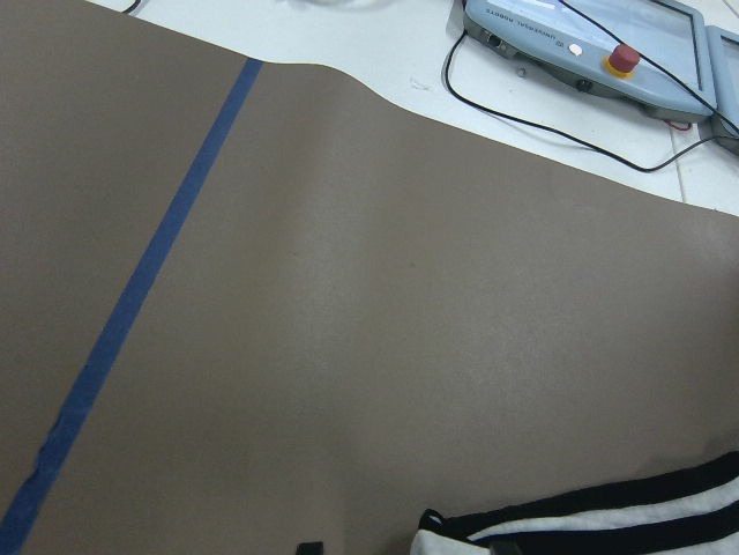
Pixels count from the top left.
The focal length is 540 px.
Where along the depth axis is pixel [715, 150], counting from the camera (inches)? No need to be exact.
24 in
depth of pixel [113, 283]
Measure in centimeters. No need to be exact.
24 cm
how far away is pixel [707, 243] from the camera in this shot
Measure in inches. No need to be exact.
14 in
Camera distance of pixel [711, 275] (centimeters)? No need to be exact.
34 cm
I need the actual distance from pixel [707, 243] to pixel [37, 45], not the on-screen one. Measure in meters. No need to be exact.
0.43 m
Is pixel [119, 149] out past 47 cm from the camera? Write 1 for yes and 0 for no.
0
